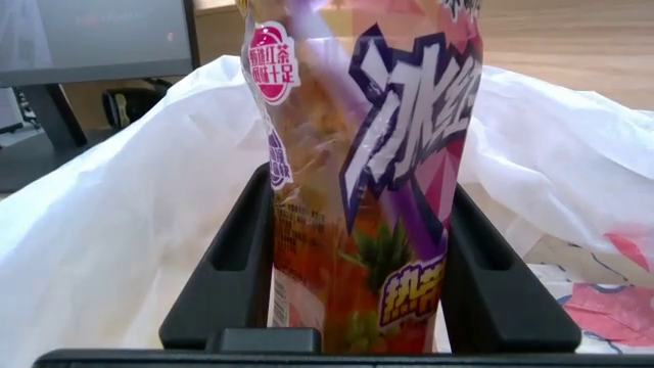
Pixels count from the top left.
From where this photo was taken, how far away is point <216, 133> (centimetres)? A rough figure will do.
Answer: 12 centimetres, roughly.
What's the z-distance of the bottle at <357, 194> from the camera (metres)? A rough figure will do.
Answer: I'd estimate 0.07 metres.
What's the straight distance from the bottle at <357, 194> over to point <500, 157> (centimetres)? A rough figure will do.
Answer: Just about 15 centimetres.
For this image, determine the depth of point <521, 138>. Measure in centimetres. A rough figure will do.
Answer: Maybe 19 centimetres.
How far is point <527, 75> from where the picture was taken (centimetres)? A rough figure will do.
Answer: I'd estimate 33 centimetres.
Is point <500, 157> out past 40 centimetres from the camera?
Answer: no
